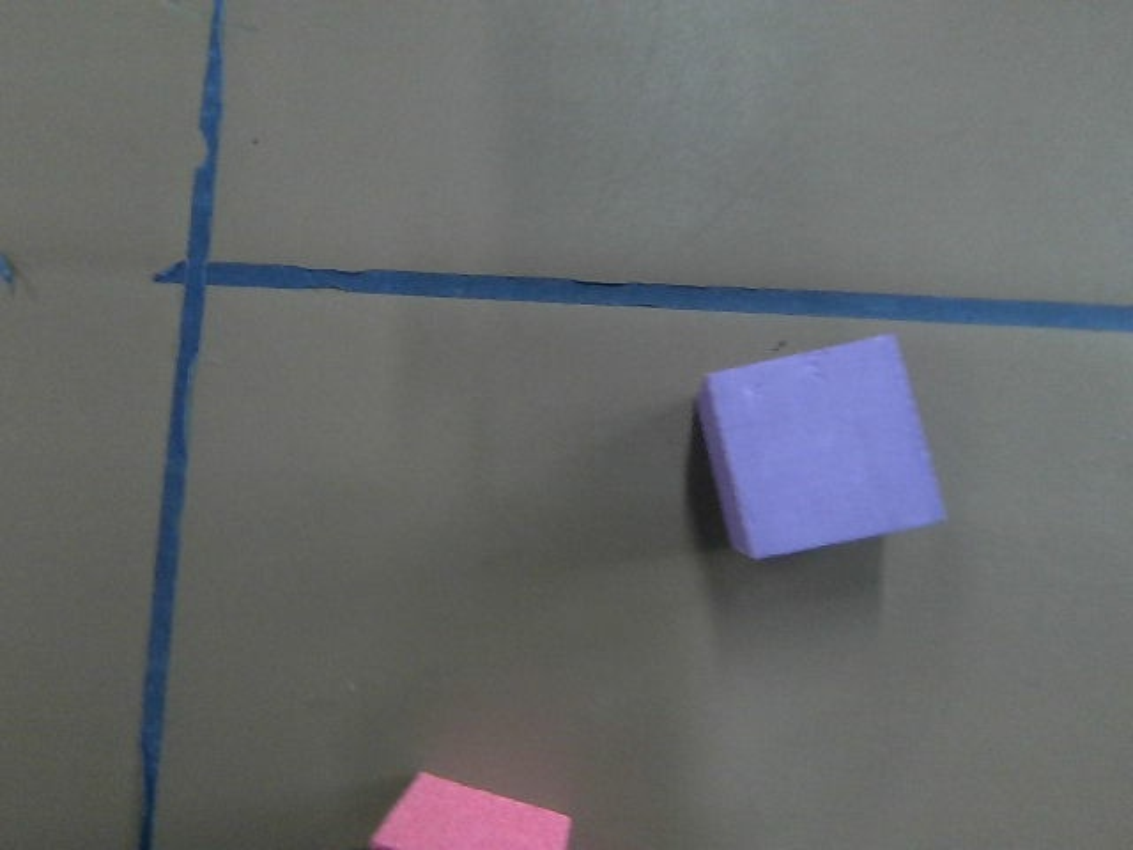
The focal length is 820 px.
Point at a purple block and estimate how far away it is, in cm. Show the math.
Pixel: (820, 455)
Edges: (798, 355), (839, 540)
Apparent size = sqrt((839 - 798)^2 + (540 - 355)^2) = 189 px
Actual size ≈ 5.9 cm
Distance = focal length * actual size / apparent size = 820 * 5.9 / 189 = 25.6 cm
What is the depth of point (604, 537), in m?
0.319
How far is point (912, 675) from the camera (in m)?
0.305
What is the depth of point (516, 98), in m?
0.335
